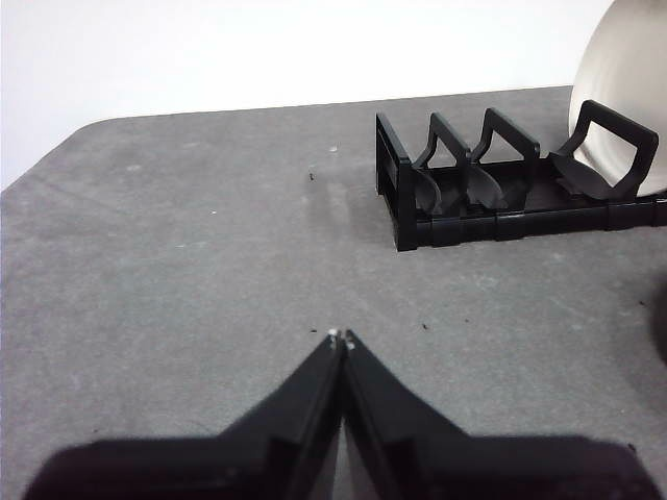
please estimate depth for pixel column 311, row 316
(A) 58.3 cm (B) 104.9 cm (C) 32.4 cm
C
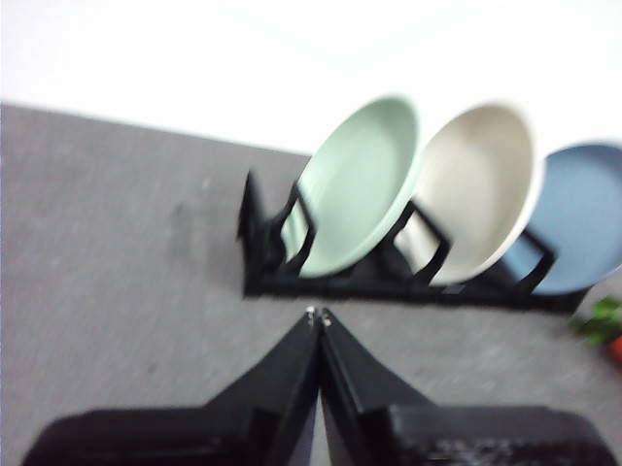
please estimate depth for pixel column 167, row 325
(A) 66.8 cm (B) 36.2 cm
B
